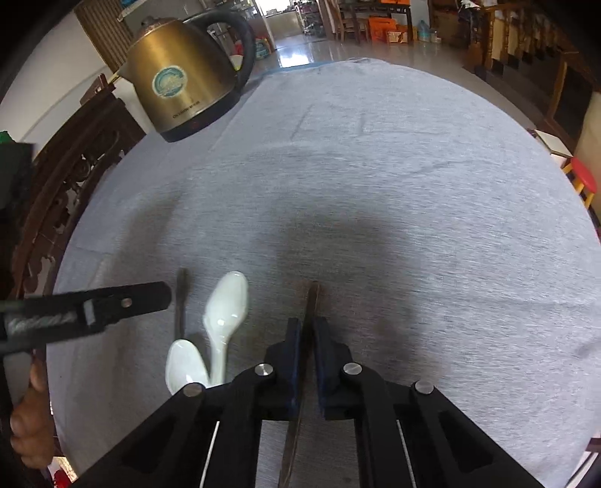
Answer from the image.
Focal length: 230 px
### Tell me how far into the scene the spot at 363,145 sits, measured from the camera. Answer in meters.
It's about 0.181 m away.

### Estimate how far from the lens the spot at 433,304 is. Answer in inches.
I'd say 4.6 in.

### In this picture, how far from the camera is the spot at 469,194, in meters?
I'd say 0.138 m.

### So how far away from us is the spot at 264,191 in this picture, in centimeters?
About 18.2 cm.

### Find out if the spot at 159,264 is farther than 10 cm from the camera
Yes.

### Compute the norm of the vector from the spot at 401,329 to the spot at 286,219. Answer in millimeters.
It comes to 106 mm.

